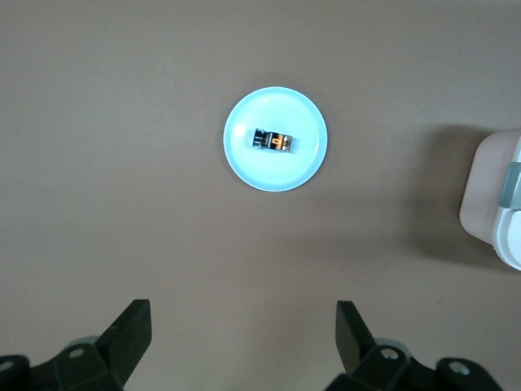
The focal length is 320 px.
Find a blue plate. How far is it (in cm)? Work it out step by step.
Pixel: (272, 109)
Edges: (275, 87), (275, 191)
Span in the image = 191 - 87 = 104 px
Actual span ≈ 18.4 cm
Depth = focal length * actual span / span in the image = 320 * 18.4 / 104 = 56.6 cm
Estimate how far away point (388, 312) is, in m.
0.625
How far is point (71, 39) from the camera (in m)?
0.567
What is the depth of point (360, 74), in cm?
56.6
